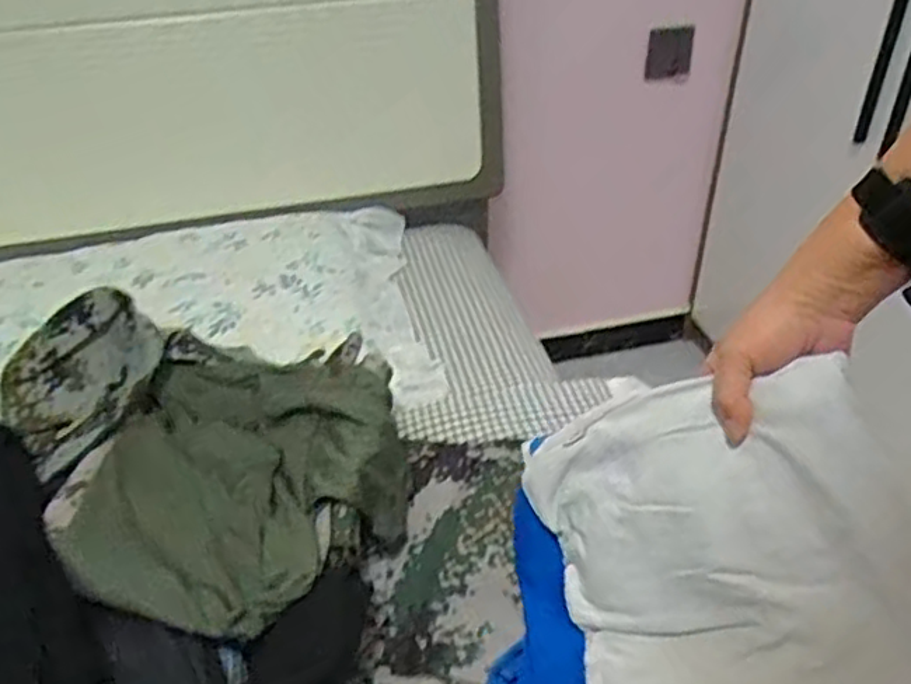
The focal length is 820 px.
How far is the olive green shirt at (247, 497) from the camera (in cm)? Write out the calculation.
Edge pixels: (45, 510), (407, 510)
Physical span ≈ 35.7 cm
Span in the image = 407 - 45 = 362 px
Depth = focal length · physical span / span in the image = 820 · 35.7 / 362 = 80.9 cm
